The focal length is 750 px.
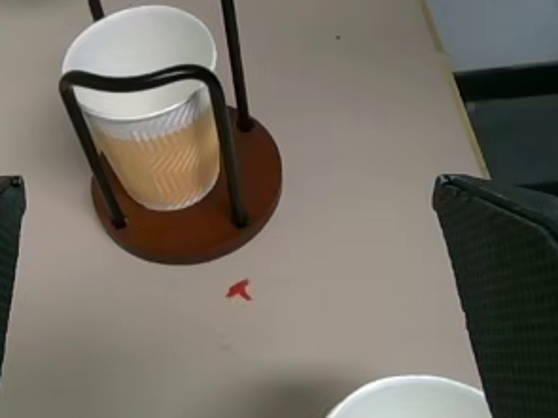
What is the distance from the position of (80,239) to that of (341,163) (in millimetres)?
144

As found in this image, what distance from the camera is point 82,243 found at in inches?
15.16

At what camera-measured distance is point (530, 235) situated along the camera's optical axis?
84 millimetres

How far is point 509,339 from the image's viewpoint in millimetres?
91

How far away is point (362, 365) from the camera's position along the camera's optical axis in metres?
0.344

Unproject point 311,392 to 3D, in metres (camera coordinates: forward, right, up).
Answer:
(0.338, 0.012, -0.079)

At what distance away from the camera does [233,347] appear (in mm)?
352

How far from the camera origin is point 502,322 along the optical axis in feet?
0.303

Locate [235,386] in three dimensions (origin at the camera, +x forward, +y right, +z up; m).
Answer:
(0.340, -0.020, -0.079)

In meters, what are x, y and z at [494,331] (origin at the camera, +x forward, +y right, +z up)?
(0.095, 0.025, -0.014)

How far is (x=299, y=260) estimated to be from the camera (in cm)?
37.5

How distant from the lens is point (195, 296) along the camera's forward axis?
1.202ft

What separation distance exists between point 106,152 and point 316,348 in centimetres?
13.0

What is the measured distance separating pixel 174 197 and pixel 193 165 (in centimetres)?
2.8

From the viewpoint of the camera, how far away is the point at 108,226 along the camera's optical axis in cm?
38.0
